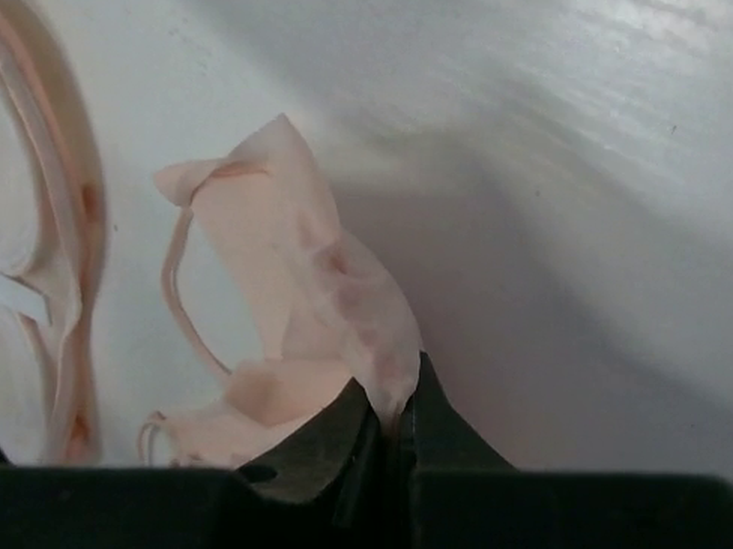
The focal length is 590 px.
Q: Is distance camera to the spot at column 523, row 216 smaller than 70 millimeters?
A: no
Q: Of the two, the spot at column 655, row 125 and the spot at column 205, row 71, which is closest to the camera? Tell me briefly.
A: The spot at column 655, row 125.
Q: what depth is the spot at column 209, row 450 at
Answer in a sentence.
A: That's 275 millimeters.
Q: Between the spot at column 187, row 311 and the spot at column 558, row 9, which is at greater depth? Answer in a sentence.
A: That would be the spot at column 187, row 311.
